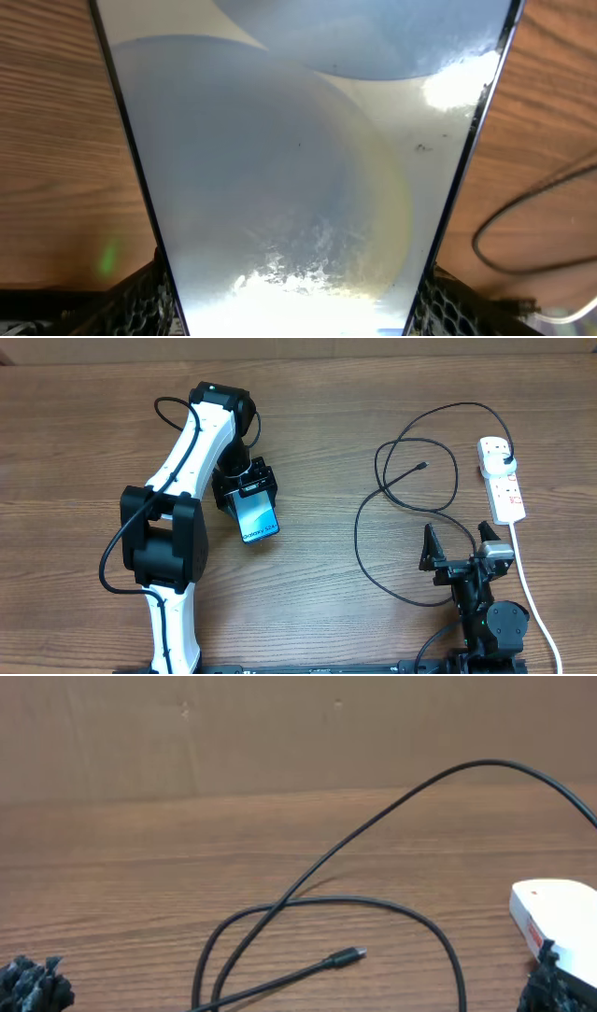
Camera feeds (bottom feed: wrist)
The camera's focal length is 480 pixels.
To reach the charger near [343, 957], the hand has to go right.
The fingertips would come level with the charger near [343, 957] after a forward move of 20.3 cm.
